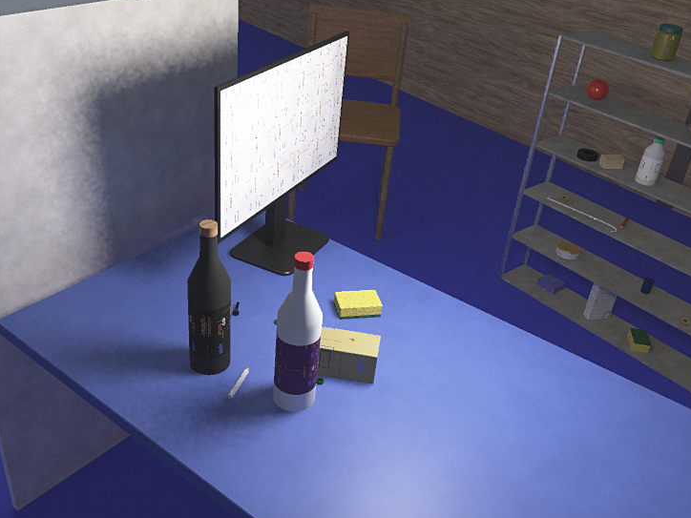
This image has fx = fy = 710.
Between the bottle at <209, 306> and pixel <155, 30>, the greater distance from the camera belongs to pixel <155, 30>.
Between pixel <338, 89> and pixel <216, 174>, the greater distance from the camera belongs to pixel <338, 89>.
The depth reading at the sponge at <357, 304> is 150 cm.
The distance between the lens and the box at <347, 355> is 131 cm.
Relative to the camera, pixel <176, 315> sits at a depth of 146 cm.
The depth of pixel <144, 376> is 130 cm.
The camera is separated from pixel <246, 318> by 147 cm.
